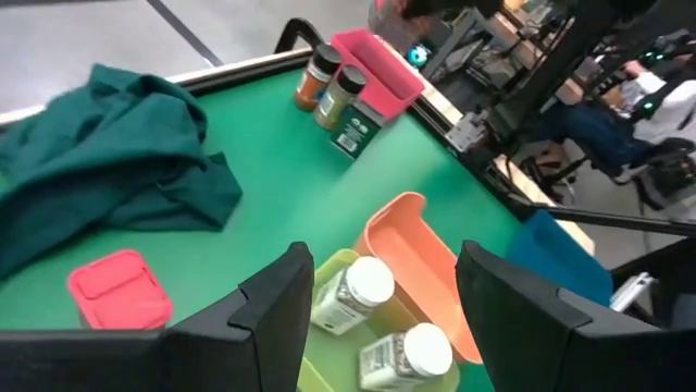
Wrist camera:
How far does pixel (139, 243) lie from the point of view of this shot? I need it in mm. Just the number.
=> 362
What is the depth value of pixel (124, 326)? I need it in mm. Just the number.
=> 249
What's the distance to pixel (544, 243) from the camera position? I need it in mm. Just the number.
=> 702
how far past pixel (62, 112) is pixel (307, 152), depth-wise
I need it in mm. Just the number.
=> 208
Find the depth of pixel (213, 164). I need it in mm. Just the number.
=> 442
